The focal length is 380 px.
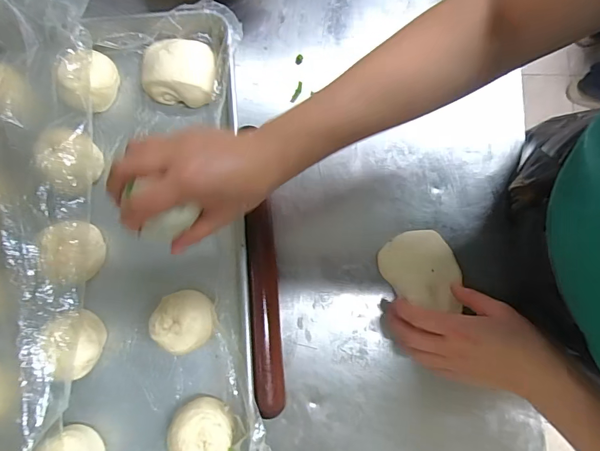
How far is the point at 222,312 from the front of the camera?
430 mm

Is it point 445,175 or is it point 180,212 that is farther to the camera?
point 445,175

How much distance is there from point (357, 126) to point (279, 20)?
29.3cm

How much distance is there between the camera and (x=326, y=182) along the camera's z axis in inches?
18.74

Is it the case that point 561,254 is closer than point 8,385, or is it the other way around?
point 561,254

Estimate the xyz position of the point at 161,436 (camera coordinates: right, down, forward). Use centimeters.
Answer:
(-15.5, 23.7, 42.8)

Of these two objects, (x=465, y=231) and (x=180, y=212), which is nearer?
(x=180, y=212)

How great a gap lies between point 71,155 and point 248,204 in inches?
8.84

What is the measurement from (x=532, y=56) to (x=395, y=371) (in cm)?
34.3

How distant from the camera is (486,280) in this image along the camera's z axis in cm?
50.8

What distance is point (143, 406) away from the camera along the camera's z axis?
438 millimetres

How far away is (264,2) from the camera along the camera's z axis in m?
0.53

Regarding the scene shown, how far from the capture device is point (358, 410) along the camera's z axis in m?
0.44

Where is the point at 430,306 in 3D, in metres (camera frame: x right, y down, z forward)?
(0.144, 0.089, 0.419)

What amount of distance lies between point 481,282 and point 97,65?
56.6 centimetres

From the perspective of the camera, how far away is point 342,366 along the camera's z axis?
445mm

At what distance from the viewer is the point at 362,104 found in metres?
0.31

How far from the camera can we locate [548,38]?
0.29 meters

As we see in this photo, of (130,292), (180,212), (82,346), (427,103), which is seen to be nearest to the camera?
(180,212)

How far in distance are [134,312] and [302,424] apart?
0.776 ft

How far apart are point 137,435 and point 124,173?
31.4 centimetres

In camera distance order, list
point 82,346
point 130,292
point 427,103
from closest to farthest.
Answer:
point 427,103 < point 82,346 < point 130,292

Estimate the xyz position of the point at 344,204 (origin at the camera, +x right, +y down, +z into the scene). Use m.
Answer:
(0.056, -0.026, 0.477)
